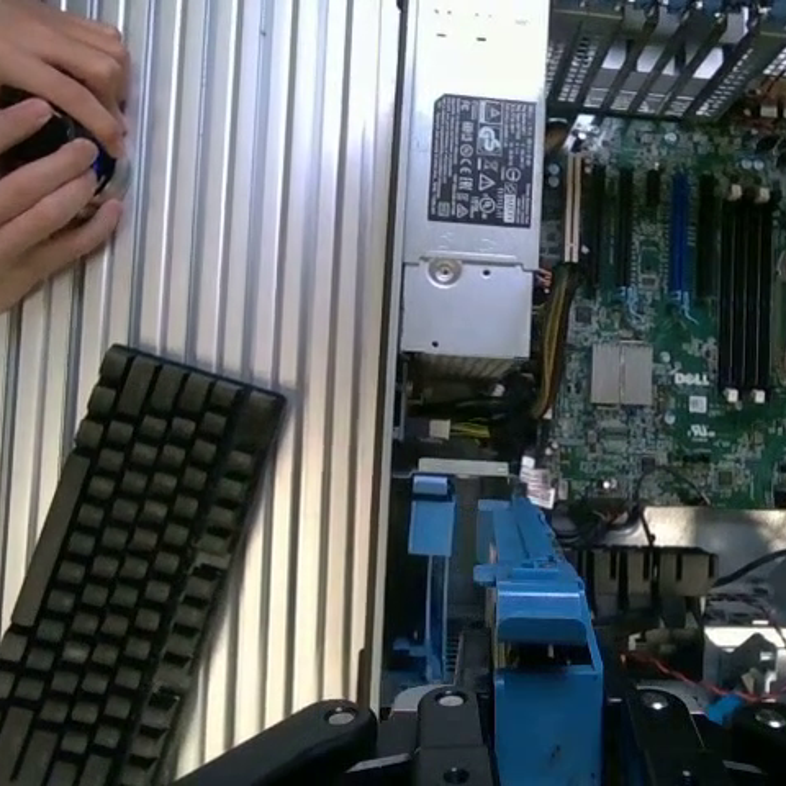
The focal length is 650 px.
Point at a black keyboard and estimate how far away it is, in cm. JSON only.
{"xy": [120, 573], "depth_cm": 42.0}
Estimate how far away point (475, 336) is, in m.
0.313
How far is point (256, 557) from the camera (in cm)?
45.5
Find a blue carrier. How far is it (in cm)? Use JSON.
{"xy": [536, 631], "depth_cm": 11.1}
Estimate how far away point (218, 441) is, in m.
0.428
